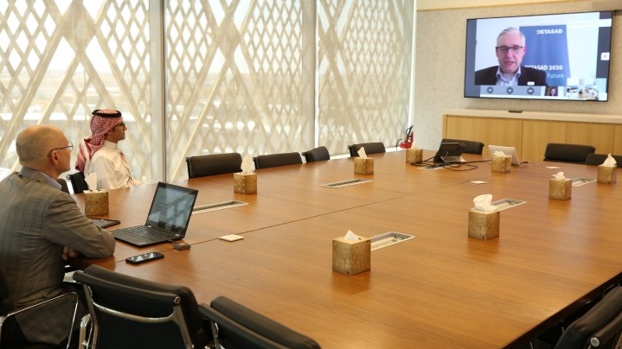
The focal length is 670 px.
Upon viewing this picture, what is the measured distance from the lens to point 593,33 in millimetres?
7410

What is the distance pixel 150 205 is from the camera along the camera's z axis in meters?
3.22

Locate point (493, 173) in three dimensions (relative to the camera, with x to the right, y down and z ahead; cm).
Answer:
(128, -1, 469)

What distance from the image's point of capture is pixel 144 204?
3.44 metres

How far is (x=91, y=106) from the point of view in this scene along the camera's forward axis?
5.66 meters

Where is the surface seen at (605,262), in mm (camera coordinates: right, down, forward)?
(1073, 320, 2437)

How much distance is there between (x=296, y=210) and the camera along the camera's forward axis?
10.9 feet

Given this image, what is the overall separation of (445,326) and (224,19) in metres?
5.36

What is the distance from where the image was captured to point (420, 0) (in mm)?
8968

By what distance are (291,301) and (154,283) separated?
410 millimetres

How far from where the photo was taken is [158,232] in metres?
2.78

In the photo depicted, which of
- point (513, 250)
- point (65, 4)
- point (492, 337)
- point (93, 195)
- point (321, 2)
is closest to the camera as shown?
point (492, 337)

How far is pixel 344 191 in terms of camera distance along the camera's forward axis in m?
3.91

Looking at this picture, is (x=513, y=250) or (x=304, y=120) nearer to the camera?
(x=513, y=250)

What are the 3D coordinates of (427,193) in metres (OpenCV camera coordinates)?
(0.68, 0.11, 3.87)

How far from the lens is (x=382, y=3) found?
28.3 feet

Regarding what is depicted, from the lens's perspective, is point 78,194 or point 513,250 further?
point 78,194

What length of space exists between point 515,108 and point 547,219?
533 centimetres

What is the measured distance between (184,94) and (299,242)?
13.0 ft

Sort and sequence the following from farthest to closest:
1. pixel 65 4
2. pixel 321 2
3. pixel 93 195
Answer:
pixel 321 2
pixel 65 4
pixel 93 195

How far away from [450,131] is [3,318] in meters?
6.85

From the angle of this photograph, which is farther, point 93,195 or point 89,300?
point 93,195

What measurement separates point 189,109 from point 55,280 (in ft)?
13.4
